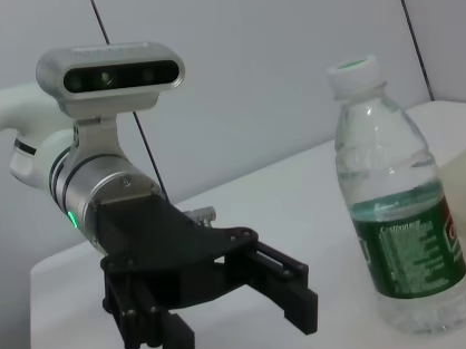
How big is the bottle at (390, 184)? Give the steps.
Actual size: about 17.9 cm
Edges: (352, 61), (437, 332)
Size in the image = sqrt((437 - 352)^2 + (332 - 61)^2) = 284 px
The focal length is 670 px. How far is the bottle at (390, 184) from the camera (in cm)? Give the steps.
Depth = focal length * actual size / size in the image = 670 * 17.9 / 284 = 42.2 cm
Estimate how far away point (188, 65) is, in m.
0.896
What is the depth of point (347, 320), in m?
0.479
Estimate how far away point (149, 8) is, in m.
0.879
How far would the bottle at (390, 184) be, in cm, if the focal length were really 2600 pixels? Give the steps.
Depth = focal length * actual size / size in the image = 2600 * 17.9 / 284 = 163.9 cm
